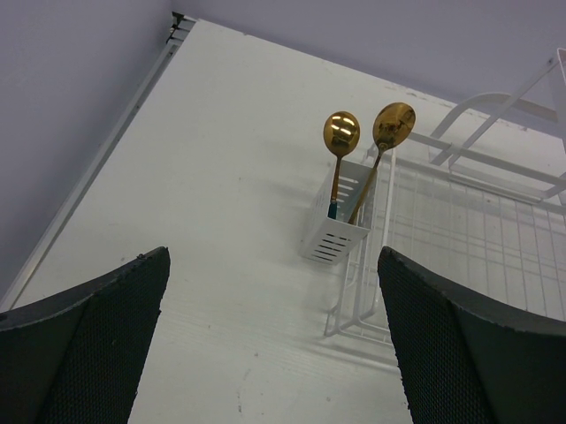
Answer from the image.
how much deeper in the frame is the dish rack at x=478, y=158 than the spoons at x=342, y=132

7.8 cm.

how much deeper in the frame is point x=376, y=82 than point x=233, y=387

26.9 cm.

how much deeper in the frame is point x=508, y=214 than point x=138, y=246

12.9 cm.

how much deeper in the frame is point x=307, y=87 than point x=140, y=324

47.7 cm.

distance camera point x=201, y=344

38.3 cm.

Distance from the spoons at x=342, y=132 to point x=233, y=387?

29.9 cm.

